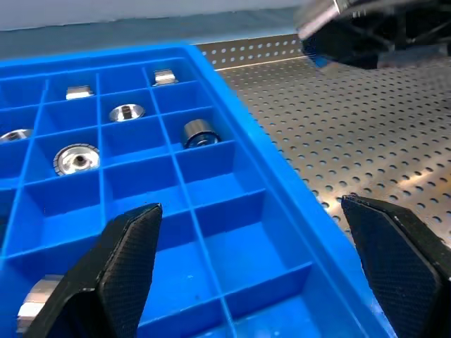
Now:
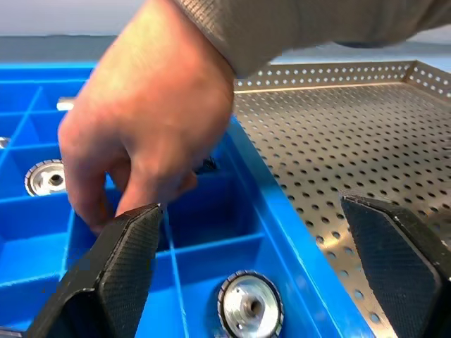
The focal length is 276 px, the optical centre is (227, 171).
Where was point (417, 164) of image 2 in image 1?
[403, 121]
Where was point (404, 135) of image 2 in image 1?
[391, 95]
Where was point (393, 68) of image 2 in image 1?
hidden
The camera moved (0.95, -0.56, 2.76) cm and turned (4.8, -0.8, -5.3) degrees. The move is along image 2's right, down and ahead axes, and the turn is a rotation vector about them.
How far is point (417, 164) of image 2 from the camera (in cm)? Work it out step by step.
In image 1: (403, 121)
Lens distortion: small
Without the rotation = (403, 121) rotated by (-4.8, 0.8, 5.3) degrees = (410, 161)
Shift in x = 410 − 417 = -7 px, too small to triangulate
Estimated depth ≈ 33.8 cm
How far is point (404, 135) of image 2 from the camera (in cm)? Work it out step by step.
In image 1: (391, 95)
Lens distortion: small
Without the rotation = (391, 95) rotated by (-4.8, 0.8, 5.3) degrees = (399, 134)
Shift in x = 399 − 404 = -5 px, too small to triangulate
Estimated depth ≈ 39.0 cm
